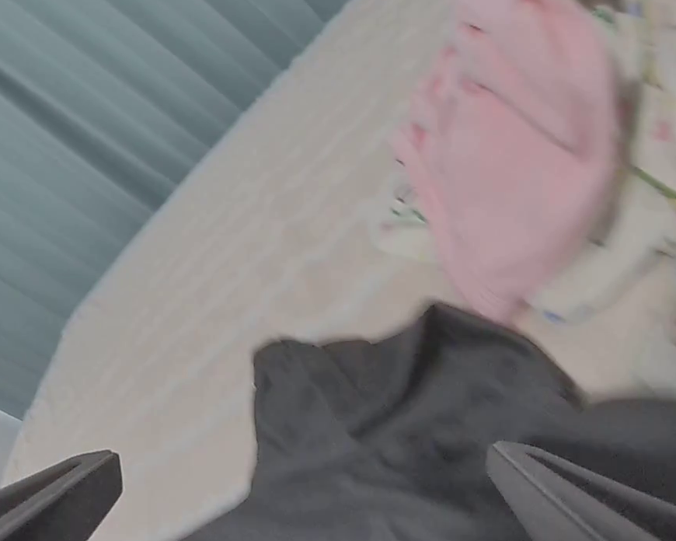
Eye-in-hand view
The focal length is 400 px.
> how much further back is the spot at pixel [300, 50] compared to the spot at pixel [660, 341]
Around 44 inches, I think.
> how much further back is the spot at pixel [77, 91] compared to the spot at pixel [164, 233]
Around 11 inches, I think.
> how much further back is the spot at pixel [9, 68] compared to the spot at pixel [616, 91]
Around 35 inches, I think.
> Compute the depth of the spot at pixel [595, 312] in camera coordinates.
It's about 6 inches away.
